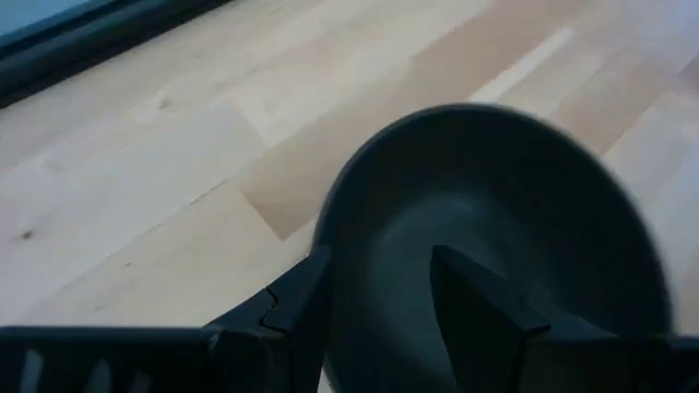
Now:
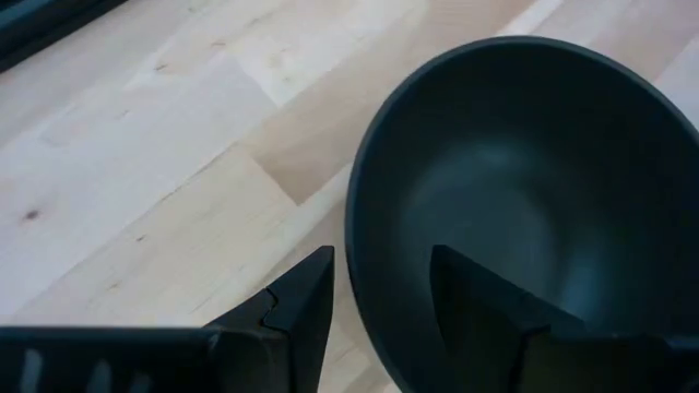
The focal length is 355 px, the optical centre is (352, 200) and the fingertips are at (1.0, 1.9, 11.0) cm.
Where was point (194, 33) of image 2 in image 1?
[198, 76]
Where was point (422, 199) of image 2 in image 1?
[390, 237]
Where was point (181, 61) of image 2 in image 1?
[184, 101]
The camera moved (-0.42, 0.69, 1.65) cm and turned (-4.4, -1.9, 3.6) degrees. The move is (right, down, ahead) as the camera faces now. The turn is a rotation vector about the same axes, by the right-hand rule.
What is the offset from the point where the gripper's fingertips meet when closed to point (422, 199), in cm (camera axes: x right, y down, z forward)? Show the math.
Match in image 1: (390, 237)
Lens distortion: small, but the shift is too small to rely on once the turn is undone
Estimated depth ≈ 16.5 cm
Right of the camera = (x - centre x) * depth / focal length = (422 - 352) * 16.5 / 355 = 3.3 cm
Down from the camera = (y - centre y) * depth / focal length = (199 - 200) * 16.5 / 355 = 0.0 cm
From the fingertips = (right, down, depth) - fingertips = (3.3, 0.0, 16.5) - (1.0, 1.9, 11.0) = (2.3, -1.9, 5.5) cm
Between the fingers? no
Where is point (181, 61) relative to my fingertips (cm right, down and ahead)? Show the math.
Match in image 1: (184, 101)
Lens distortion: small
Corrected for the turn = (184, 101) rotated by (4.4, 1.9, -3.6) degrees = (188, 83)
Shift in y = 83 - 61 = 22 px
Pixels from centre = 83 - 200 = -117 px
Depth = (focal length * move down - pixels from centre * move ahead) / shift = (355 * 0.69 - (-117) * 1.65) / 22 = (244.95 - (-193.05)) / 22 = 438 / 22 = 19.9 cm
Right of the camera ≈ -9.7 cm
Down from the camera ≈ -7.9 cm
From the fingertips = (right, down, depth) - fingertips = (-9.7, -7.9, 19.9) - (1.0, 1.9, 11.0) = (-10.7, -9.8, 8.9) cm
Between the fingers? no
